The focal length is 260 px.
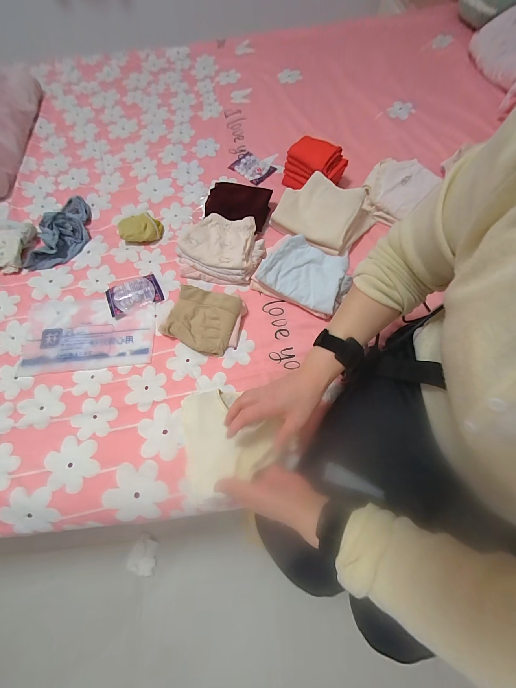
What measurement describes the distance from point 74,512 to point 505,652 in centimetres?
54.0

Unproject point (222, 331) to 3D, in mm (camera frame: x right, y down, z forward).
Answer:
(-70, -25, 517)

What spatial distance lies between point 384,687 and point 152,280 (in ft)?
4.10

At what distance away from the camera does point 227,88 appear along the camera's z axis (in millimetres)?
819

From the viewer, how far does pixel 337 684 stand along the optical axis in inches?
29.00

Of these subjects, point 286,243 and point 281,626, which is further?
point 281,626

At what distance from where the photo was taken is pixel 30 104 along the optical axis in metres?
0.74

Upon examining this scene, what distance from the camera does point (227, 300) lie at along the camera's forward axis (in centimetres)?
51.8

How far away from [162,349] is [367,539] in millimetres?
439

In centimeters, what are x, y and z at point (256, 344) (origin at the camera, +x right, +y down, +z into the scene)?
(-0.4, 0.0, 51.9)

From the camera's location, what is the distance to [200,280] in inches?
22.98

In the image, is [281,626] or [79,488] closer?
[79,488]

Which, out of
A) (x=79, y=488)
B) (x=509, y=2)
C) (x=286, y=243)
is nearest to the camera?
(x=79, y=488)

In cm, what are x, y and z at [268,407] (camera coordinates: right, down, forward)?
(1.4, 8.5, 35.1)

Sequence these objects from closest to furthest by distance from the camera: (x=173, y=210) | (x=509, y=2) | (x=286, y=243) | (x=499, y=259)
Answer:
(x=499, y=259)
(x=286, y=243)
(x=173, y=210)
(x=509, y=2)

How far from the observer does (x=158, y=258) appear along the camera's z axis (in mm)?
609

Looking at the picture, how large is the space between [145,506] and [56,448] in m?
0.19

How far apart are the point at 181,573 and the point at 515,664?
0.91 meters

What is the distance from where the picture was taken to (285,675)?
741 mm

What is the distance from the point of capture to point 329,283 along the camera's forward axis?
0.52m

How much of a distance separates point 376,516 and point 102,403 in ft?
1.53

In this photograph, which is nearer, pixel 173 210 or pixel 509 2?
pixel 173 210

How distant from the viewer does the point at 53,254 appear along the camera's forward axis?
0.60m
